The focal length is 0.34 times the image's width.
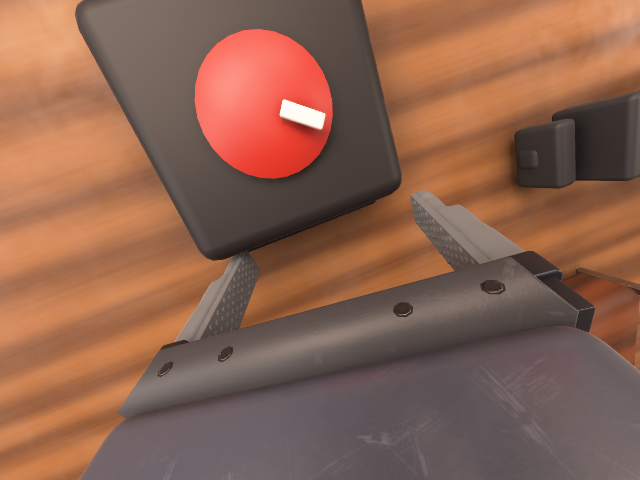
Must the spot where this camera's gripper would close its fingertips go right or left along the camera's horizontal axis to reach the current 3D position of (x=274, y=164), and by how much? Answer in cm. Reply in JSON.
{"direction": "left", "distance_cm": 3.0}

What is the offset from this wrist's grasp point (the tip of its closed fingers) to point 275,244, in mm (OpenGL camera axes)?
(-42, -6, -41)

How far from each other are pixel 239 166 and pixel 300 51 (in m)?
0.065

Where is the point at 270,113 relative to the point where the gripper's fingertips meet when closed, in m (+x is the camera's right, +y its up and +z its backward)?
(-0.030, 0.060, 0.038)

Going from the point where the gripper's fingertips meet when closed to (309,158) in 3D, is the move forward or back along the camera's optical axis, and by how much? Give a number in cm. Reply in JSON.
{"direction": "back", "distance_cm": 2.3}

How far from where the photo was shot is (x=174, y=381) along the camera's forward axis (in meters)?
0.066

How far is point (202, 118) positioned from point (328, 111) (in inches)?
2.54

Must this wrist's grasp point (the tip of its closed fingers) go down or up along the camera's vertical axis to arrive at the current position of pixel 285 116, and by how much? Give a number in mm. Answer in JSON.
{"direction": "up", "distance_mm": 57}

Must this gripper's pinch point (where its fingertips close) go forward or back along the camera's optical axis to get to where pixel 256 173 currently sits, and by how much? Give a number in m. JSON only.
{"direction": "back", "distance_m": 0.026}

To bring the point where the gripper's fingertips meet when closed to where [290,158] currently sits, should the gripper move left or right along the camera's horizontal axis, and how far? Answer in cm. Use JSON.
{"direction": "left", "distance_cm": 2.1}

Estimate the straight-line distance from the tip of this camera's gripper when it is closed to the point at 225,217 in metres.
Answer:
0.064

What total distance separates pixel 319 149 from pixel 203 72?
0.216ft

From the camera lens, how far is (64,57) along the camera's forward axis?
0.144 metres

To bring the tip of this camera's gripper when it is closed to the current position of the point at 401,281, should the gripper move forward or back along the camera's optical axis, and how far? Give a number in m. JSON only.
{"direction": "forward", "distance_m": 0.072}

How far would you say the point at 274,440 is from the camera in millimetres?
44

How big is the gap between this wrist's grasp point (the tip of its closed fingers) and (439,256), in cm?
13.2

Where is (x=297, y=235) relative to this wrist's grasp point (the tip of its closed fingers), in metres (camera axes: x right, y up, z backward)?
(-0.024, 0.001, -0.042)

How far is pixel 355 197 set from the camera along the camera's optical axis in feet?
0.486

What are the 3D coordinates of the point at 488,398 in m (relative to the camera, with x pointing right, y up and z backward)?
(0.027, -0.025, -0.038)

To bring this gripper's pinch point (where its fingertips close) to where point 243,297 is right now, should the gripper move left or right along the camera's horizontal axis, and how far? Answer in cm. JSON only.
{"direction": "left", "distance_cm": 5.0}
